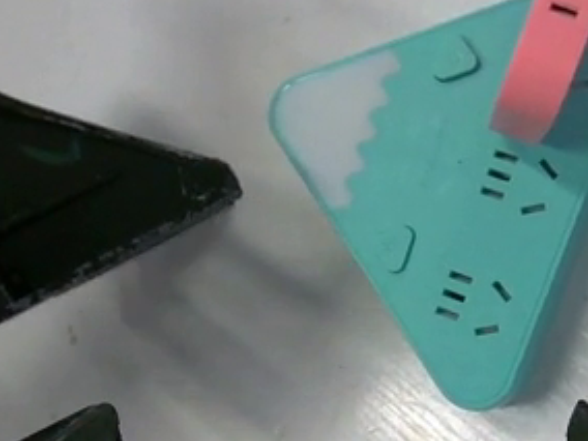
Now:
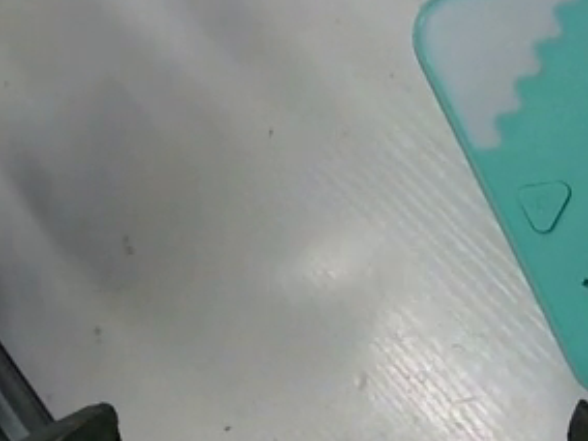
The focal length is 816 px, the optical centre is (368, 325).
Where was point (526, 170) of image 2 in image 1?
[376, 221]
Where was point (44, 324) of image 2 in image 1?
[6, 417]
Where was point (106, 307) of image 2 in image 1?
[58, 394]
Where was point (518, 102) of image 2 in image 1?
[362, 163]
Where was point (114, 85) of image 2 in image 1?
hidden
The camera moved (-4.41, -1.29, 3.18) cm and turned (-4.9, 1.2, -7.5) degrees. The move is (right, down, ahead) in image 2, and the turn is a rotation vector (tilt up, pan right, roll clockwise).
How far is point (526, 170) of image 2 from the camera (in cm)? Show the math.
Same point in image 1: (376, 221)
Lens distortion: small
Corrected for the turn = (376, 221) rotated by (4.9, -1.2, 7.5) degrees = (377, 150)
Parallax in x = 377 - 526 = -149 px
Pixels from centre = 377 - 368 = 9 px
Depth = (focal length * move right - pixels from centre * move ahead) / parallax = (816 * (-4.41) - 9 * 3.18) / (-149) = (-3598.56 - 28.62) / (-149) = -3627.18 / (-149) = 24.3 cm
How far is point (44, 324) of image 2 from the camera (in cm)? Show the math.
Same point in image 1: (6, 417)
Lens distortion: small
Corrected for the turn = (6, 417) rotated by (4.9, -1.2, 7.5) degrees = (-18, 298)
Parallax in x = -18 - 44 = -62 px
Pixels from centre = -18 - 368 = -386 px
Depth = (focal length * move right - pixels from centre * move ahead) / parallax = (816 * (-4.41) - (-386) * 3.18) / (-62) = (-3598.56 - (-1227.48)) / (-62) = -2371.08 / (-62) = 38.2 cm
